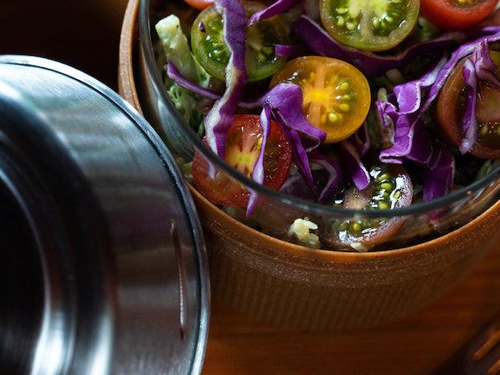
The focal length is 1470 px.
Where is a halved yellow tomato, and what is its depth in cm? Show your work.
Location: (329, 94)
Opposite edges: (289, 60), (361, 124)
Apparent size = sqrt((361 - 289)^2 + (124 - 60)^2) = 96 px
Real size ≈ 2.8 cm
Depth = focal length * real size / apparent size = 1470 * 2.8 / 96 = 42.9 cm
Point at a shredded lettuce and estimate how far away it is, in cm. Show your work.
Location: (179, 50)
Opposite edges: (161, 19), (203, 86)
Apparent size = sqrt((203 - 161)^2 + (86 - 19)^2) = 79 px
Real size ≈ 2.3 cm
Depth = focal length * real size / apparent size = 1470 * 2.3 / 79 = 42.8 cm
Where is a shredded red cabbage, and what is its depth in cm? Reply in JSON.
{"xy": [400, 58], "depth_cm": 43.9}
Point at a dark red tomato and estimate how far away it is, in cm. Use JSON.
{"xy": [490, 109], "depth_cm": 42.8}
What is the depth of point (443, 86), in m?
0.43
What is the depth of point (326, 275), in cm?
42.2
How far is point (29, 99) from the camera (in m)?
0.41
